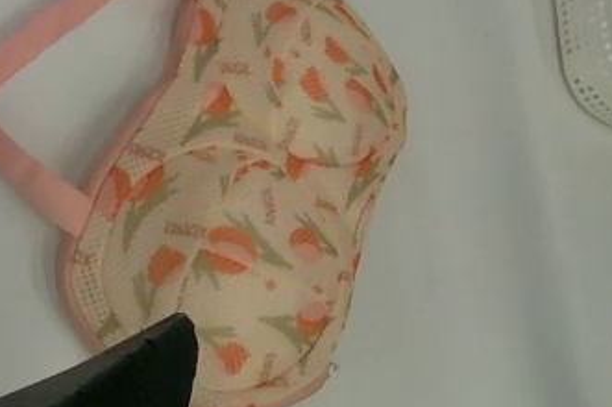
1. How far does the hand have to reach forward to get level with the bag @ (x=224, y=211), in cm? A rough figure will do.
18 centimeters
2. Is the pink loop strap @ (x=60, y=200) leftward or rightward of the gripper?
Left
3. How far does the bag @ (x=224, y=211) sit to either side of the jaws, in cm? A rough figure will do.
Left 10 centimeters
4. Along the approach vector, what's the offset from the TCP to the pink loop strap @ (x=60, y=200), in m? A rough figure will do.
0.16 meters
